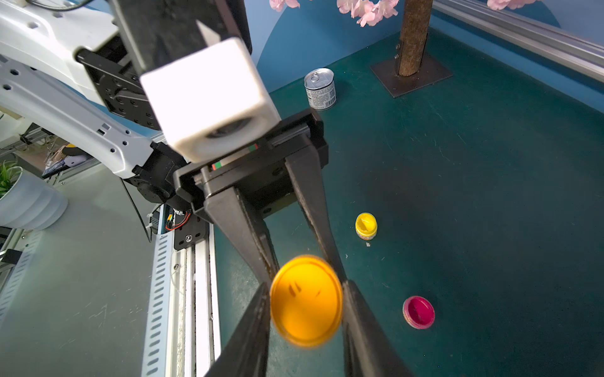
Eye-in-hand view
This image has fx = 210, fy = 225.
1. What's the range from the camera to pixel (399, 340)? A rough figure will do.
275 millimetres
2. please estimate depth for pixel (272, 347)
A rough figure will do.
304 millimetres
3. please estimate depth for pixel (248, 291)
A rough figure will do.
356 millimetres
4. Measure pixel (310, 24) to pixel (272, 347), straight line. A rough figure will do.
674 millimetres
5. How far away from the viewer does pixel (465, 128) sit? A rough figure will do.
418 millimetres
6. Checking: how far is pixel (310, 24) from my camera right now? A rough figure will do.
575 millimetres
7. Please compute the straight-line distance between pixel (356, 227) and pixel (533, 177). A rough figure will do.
292 millimetres
